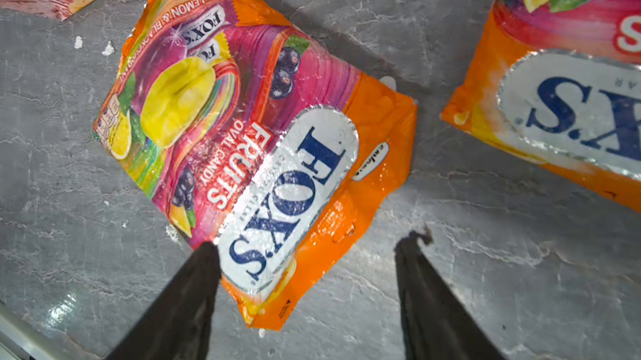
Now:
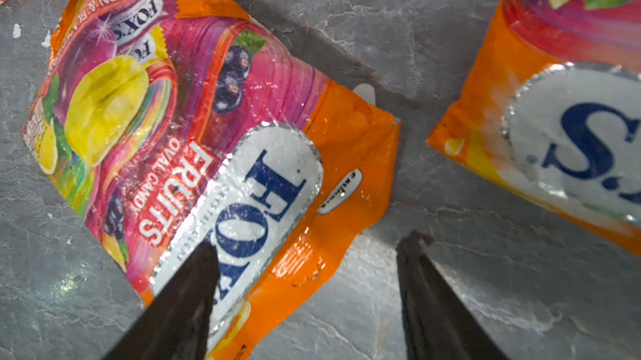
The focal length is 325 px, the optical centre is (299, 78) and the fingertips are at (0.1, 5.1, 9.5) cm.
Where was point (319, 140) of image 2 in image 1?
[355, 118]
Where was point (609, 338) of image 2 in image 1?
[585, 265]
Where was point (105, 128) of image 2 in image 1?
[179, 114]
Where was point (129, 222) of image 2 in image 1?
[198, 192]
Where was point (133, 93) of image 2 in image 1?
[203, 86]
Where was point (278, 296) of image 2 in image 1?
[320, 252]
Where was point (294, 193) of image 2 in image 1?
[336, 161]
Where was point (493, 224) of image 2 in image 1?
[493, 182]
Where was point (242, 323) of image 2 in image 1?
[289, 278]
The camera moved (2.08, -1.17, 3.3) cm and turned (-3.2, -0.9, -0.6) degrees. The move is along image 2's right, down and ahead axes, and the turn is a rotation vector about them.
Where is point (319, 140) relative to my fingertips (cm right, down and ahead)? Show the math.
Match in image 1: (355, 118)
Lens distortion: small
Corrected for the turn = (355, 118) rotated by (3.2, 0.9, 0.6) degrees = (360, 100)
Disparity in x = 360 - 319 = 41 px
Pixels from centre = 360 - 299 = 61 px
Depth = (focal length · move right - pixels from centre · move ahead) / disparity = (325 · 2.08 - 61 · 3.3) / 41 = (676 - 201.3) / 41 = 474.7 / 41 = 11.6 cm
Right of the camera = (x - centre x) · depth / focal length = (319 - 299) · 11.6 / 325 = 0.7 cm
Down from the camera = (y - centre y) · depth / focal length = (140 - 78) · 11.6 / 325 = 2.2 cm
Offset = (right, down, depth) - fingertips = (0.7, 2.2, 11.6) - (0.1, 5.1, 9.5) = (0.6, -2.9, 2.1) cm
Between the fingers? no
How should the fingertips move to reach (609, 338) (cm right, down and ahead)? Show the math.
Match in image 1: (585, 265)
Lens distortion: small
Corrected for the turn = (585, 265) rotated by (3.2, 0.9, 0.6) degrees = (583, 247)
Disparity in y = 247 - 338 = -91 px
Pixels from centre = 247 - 78 = 169 px
Depth = (focal length · move down - pixels from centre · move ahead) / disparity = (325 · (-1.17) - 169 · 3.3) / (-91) = (-380.25 - 557.7) / (-91) = -937.95 / (-91) = 10.3 cm
Right of the camera ≈ 9.8 cm
Down from the camera ≈ 7.7 cm
Offset = (right, down, depth) - fingertips = (9.8, 7.7, 10.3) - (0.1, 5.1, 9.5) = (9.7, 2.6, 0.8) cm
Between the fingers? no
